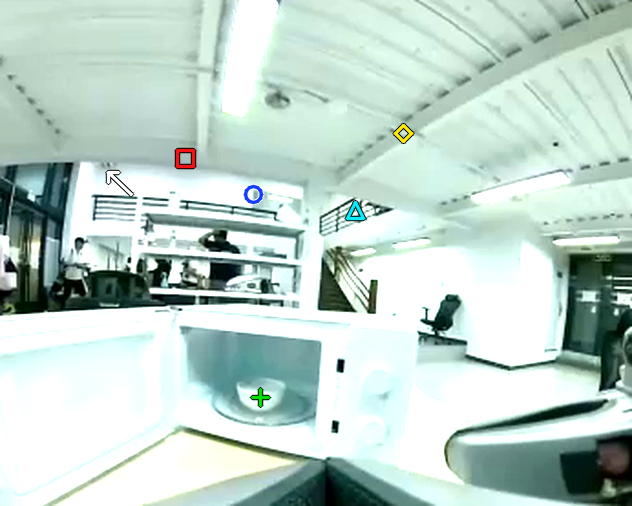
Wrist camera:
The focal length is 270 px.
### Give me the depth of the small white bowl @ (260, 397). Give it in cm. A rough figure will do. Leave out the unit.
47

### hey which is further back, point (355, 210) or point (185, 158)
point (355, 210)

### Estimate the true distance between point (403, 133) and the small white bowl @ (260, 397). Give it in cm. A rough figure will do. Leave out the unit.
308

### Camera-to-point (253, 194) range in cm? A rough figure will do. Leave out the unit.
592

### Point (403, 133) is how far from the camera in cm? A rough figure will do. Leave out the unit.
292

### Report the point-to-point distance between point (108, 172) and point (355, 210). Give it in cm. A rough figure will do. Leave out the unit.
523

